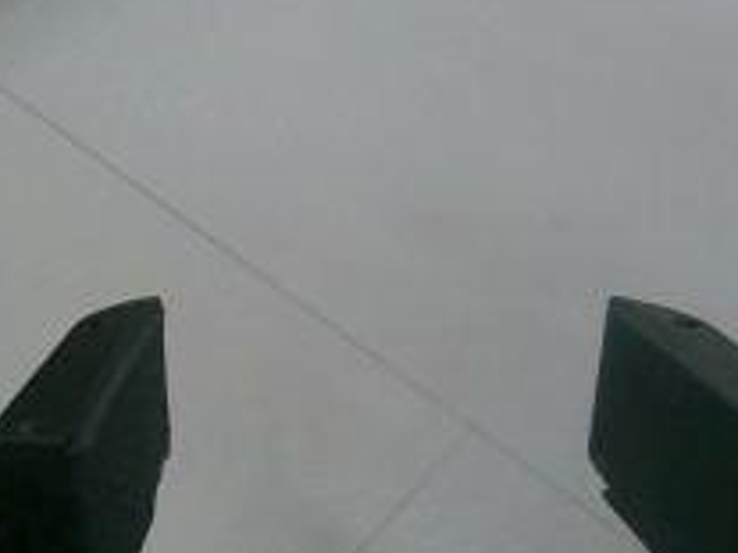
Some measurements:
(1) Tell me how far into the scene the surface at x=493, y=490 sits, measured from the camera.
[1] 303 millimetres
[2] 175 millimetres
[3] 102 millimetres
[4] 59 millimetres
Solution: [2]
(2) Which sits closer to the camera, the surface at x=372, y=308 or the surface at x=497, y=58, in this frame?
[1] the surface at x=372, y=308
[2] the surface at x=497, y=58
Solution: [1]
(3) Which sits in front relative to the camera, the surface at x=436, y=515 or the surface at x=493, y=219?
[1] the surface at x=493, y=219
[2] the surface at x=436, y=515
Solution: [2]
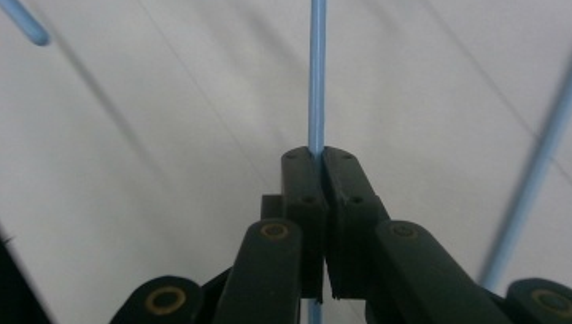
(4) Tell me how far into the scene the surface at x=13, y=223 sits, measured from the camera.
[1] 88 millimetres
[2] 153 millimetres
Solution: [2]
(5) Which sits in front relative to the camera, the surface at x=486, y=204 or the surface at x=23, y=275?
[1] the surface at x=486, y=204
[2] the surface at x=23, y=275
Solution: [1]
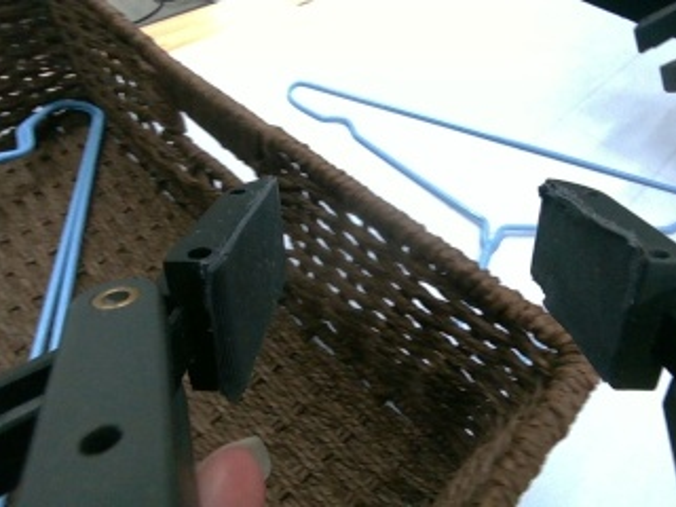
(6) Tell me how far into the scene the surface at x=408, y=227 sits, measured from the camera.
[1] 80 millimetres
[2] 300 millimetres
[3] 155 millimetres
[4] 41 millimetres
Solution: [3]
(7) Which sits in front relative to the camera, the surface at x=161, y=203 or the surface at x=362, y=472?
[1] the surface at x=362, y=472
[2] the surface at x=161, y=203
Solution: [1]
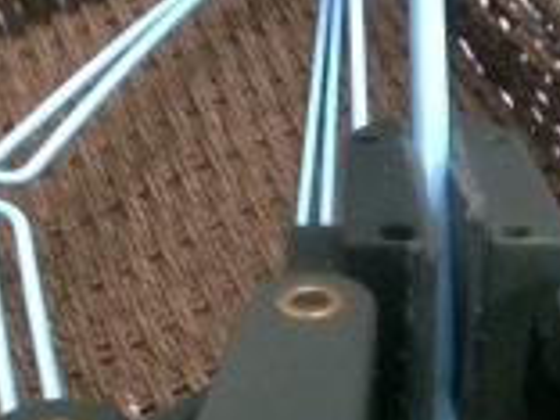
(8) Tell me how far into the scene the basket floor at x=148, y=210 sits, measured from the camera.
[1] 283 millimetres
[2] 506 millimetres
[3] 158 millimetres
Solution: [1]
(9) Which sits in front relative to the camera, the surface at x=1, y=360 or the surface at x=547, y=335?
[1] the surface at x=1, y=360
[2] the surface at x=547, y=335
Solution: [2]
